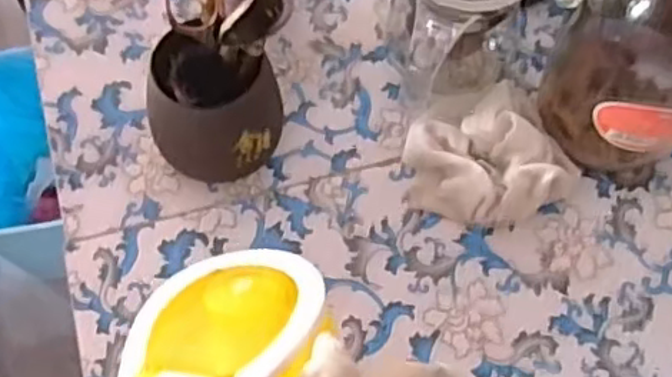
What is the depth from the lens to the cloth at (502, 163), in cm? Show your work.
Edges: (408, 204), (552, 138)
Physical size across the line of sight ≈ 9.4 cm
Size in pixels = √((552 - 408)² + (204 - 138)²) = 158 px
Focal length ≈ 830 px
Depth = focal length · physical size / size in pixels = 830 · 9.4 / 158 = 49.4 cm
